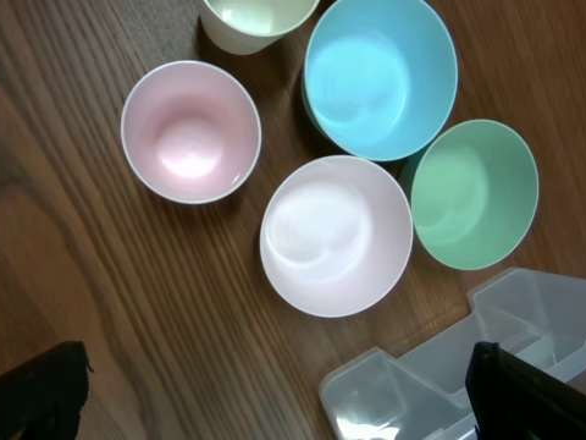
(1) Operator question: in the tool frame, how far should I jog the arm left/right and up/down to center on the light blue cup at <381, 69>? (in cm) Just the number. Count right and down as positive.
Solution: (8.3, -4.1)
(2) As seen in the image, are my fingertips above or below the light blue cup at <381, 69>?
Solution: below
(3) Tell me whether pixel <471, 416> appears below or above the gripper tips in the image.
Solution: below
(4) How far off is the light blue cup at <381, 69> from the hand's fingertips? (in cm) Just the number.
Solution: 29.0
